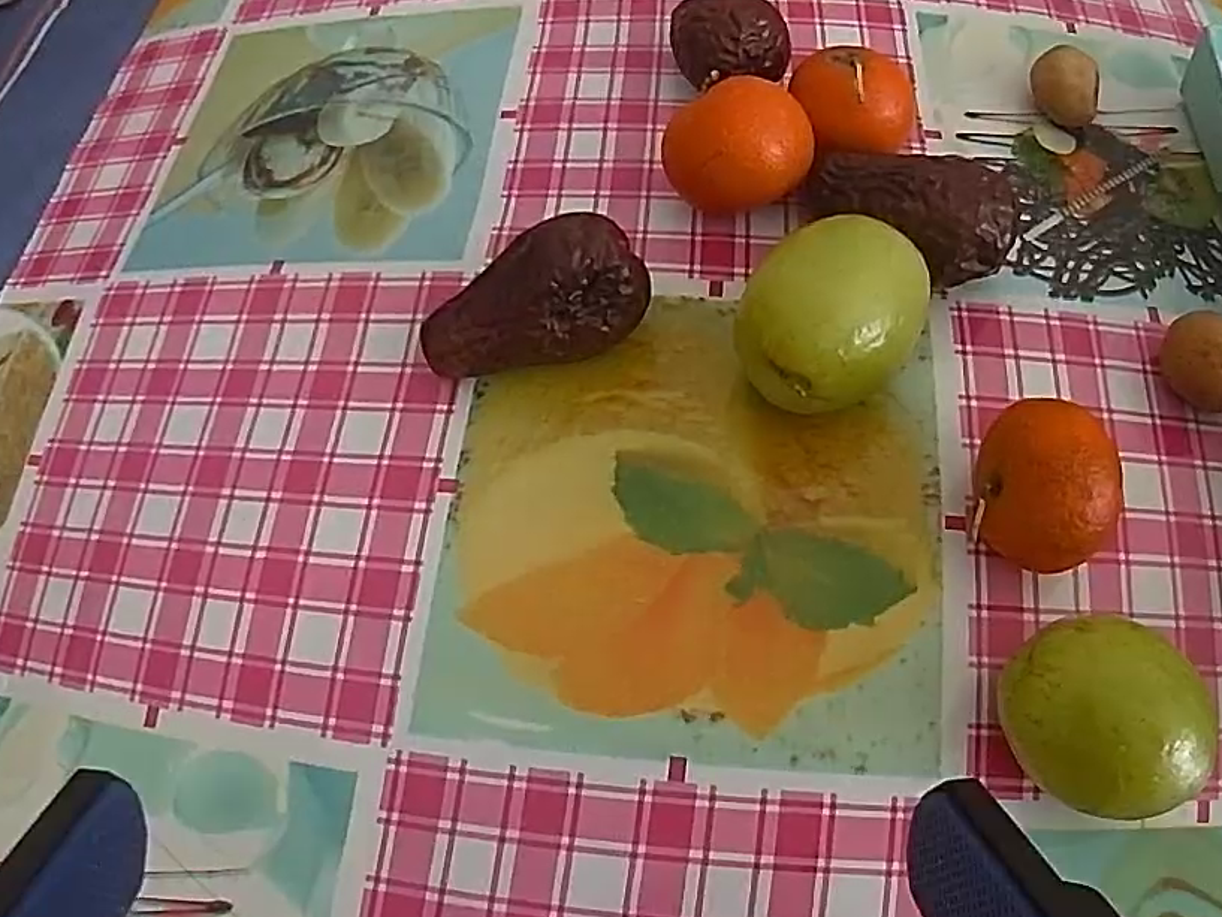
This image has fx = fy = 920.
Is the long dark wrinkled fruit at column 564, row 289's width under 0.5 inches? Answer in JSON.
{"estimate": false}

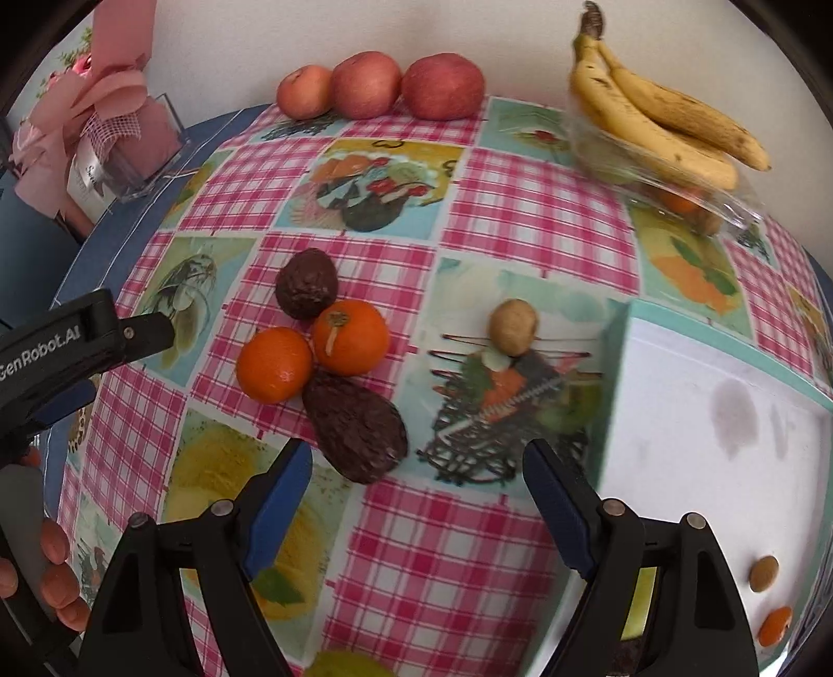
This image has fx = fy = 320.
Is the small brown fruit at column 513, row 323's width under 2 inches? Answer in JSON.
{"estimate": true}

